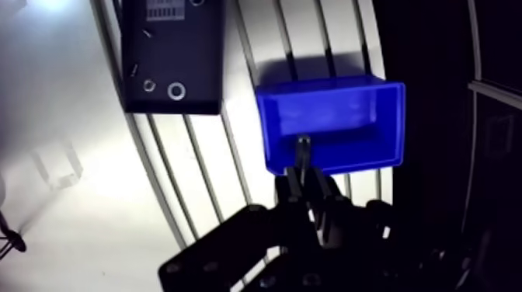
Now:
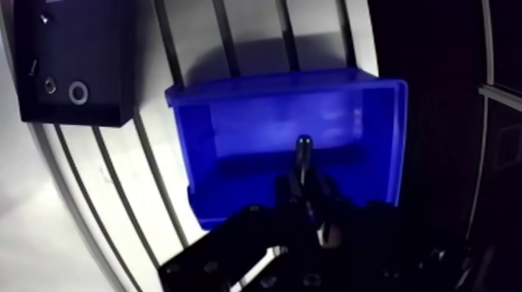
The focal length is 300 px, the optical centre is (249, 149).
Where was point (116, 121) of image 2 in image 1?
[213, 112]
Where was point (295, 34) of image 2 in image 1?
[333, 52]
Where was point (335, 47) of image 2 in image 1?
[358, 61]
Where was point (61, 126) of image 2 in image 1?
[154, 117]
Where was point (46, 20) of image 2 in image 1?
[149, 35]
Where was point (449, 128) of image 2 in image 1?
[441, 119]
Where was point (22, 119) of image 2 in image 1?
[125, 111]
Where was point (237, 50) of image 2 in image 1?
[295, 62]
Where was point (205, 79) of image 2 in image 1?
[274, 82]
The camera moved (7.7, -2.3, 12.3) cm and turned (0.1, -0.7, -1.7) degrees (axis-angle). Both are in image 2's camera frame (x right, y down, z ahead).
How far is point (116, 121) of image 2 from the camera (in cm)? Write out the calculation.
In image 1: (213, 112)
Lens distortion: too large to triangulate
Estimated depth ≈ 23.9 cm
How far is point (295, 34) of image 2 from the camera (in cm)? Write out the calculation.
In image 1: (333, 52)
Lens distortion: too large to triangulate
Estimated depth ≈ 23.3 cm
